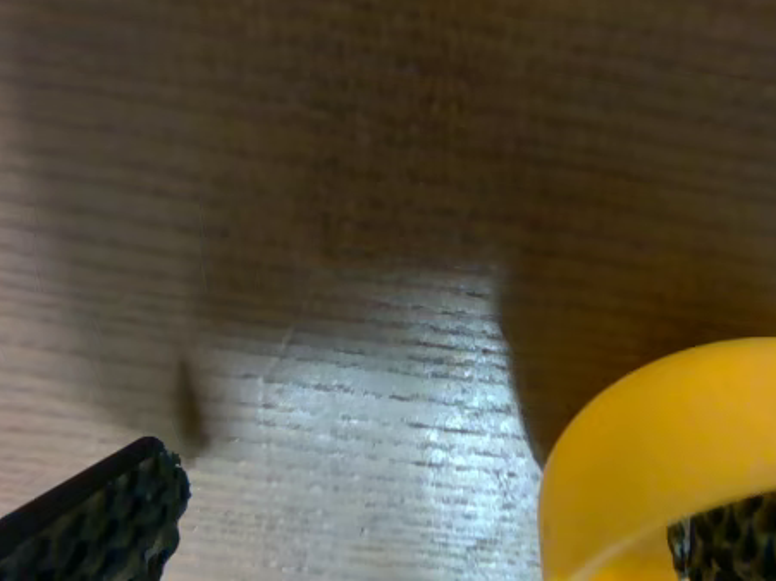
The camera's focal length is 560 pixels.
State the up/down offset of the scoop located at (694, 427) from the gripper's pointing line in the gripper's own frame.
The scoop located at (694, 427) is 0.025 metres up.

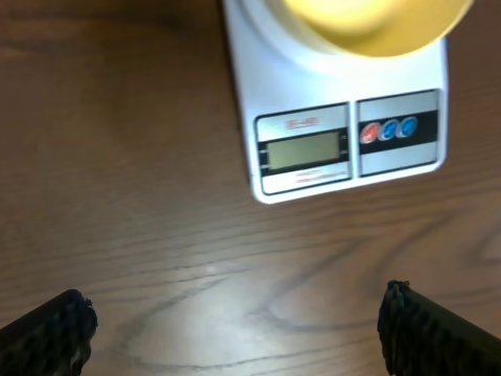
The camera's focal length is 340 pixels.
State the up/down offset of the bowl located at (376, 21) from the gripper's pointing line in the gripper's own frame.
The bowl located at (376, 21) is 0.073 metres up.

